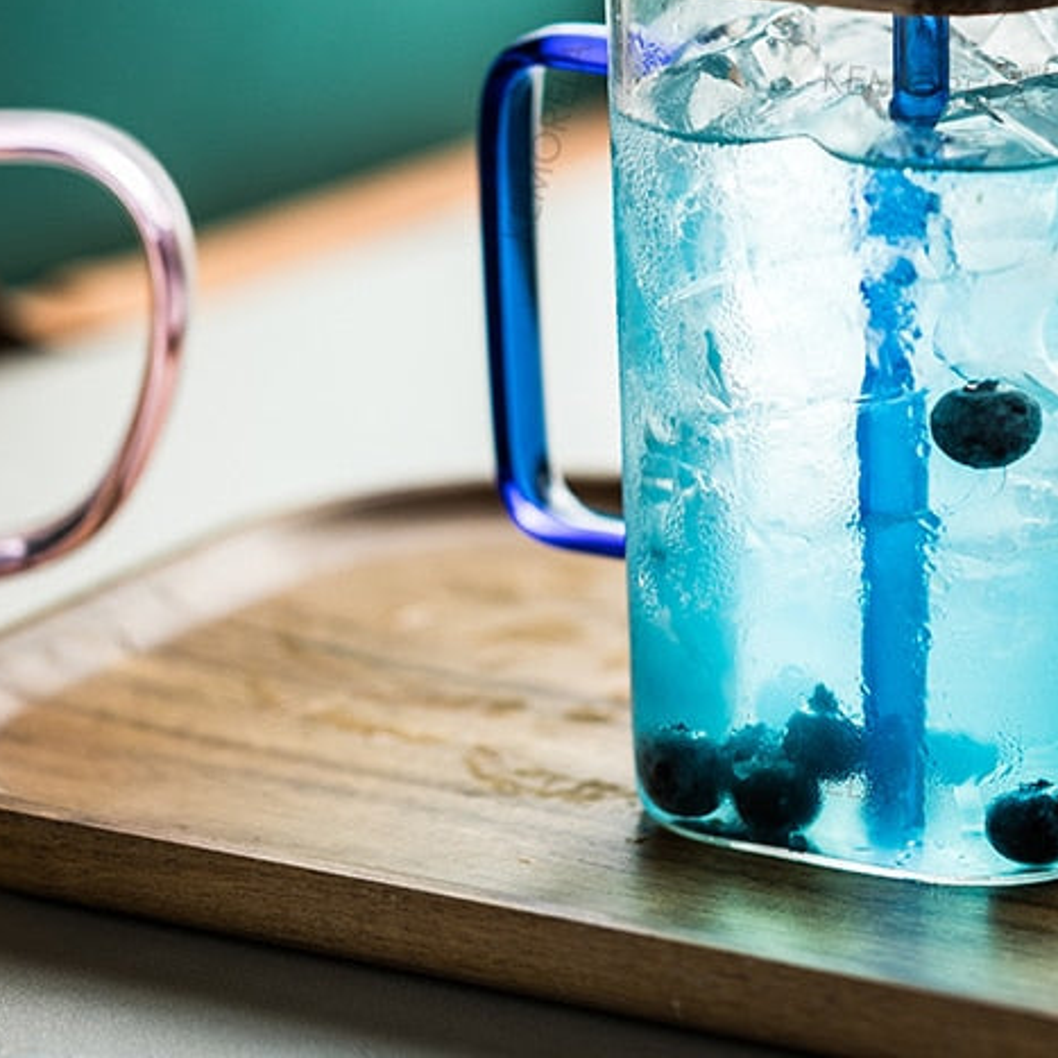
> So how long's the handle loop at (524, 284)? Reply in plain English.
2.9 inches.
> The handle loop at (524, 284) is how far from the camera? Reply in plain English.
The depth is 28.2 inches.
> Work out how far the handle loop at (524, 284) is from the square glass mug at (916, 338). Reply in plain English.
The distance is about 3.7 inches.
> Camera-to-square glass mug at (916, 338) range? Reply in plain English.
I'd say 25.2 inches.
> distance camera the blue glass straw at (902, 198)
Reply in plain English.
The blue glass straw at (902, 198) sits about 25.1 inches away.
